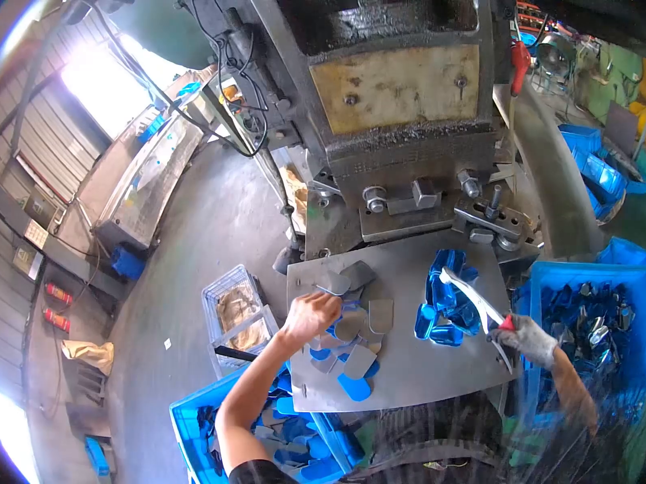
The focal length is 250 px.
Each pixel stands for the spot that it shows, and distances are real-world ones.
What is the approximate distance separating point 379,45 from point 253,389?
0.468 metres

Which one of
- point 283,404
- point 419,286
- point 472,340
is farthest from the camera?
point 283,404

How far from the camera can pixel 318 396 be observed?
43.1 centimetres

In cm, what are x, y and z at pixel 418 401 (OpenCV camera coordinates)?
(17.6, 29.8, 37.2)

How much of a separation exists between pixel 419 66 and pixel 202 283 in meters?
2.103

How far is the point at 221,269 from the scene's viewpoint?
1.858 meters

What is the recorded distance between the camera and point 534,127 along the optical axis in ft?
3.591

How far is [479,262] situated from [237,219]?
199.7cm

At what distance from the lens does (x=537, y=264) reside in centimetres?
38.0

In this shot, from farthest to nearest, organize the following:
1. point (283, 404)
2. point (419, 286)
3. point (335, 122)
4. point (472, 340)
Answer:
point (283, 404)
point (419, 286)
point (472, 340)
point (335, 122)

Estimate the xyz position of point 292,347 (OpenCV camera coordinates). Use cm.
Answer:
(-5.0, 16.5, 36.7)

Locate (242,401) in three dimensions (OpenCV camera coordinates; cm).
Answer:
(-12.2, 23.4, 29.9)

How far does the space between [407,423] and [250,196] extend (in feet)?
7.061

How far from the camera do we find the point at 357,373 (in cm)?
42.3

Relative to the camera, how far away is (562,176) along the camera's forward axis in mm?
1006

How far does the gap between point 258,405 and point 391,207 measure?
1.501ft

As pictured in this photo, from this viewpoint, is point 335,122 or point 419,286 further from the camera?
point 419,286

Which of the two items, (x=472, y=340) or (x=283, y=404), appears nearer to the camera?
(x=472, y=340)

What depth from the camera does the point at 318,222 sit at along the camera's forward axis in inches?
25.24

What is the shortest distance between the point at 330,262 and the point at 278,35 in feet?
1.526

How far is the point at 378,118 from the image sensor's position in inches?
11.07

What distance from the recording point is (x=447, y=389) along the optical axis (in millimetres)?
362

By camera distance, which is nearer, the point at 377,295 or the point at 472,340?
the point at 472,340
